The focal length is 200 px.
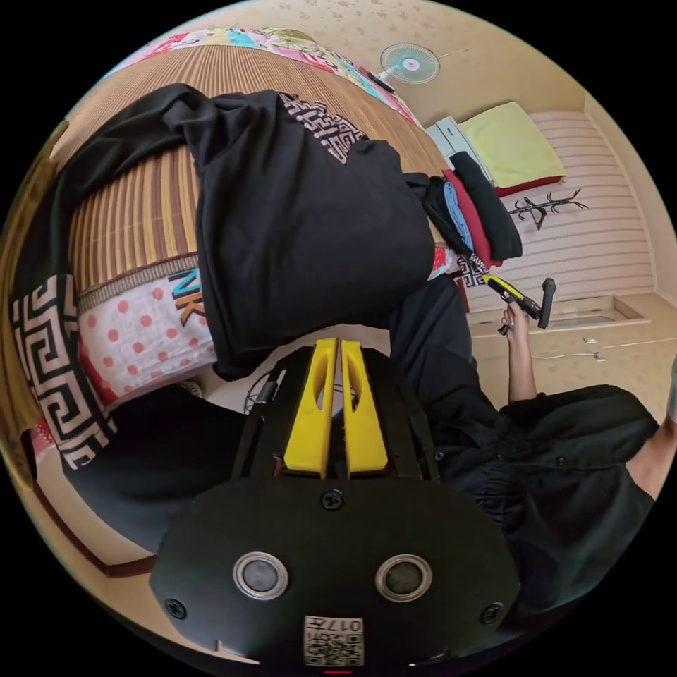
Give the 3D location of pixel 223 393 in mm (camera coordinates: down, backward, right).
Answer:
(184, -689, -459)

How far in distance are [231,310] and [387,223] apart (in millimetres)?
267

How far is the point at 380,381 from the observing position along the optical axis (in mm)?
94

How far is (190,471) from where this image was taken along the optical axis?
0.443ft

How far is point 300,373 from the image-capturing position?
0.319ft

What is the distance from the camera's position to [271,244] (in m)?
0.168

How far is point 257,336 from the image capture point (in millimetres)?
206

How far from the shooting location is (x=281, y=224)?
0.560 feet

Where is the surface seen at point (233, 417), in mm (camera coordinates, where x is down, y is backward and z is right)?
(108, -268, -165)

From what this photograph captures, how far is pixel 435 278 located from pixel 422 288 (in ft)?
0.175

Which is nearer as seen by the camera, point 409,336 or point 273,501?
point 273,501

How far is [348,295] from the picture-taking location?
0.280m

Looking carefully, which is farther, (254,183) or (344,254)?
(344,254)

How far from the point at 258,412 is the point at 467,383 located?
1.591ft

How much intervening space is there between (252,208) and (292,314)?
12.2 centimetres

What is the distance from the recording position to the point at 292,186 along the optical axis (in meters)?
0.173

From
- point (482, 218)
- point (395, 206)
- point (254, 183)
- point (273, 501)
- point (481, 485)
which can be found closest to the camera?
point (273, 501)

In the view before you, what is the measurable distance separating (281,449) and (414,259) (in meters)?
0.391

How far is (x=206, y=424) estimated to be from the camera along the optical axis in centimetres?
21.3

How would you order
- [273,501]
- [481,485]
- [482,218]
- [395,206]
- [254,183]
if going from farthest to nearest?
[482,218], [395,206], [481,485], [254,183], [273,501]

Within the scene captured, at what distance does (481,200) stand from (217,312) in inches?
30.22

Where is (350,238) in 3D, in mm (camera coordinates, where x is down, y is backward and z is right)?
(-139, -236, 12)

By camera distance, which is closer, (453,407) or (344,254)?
(344,254)
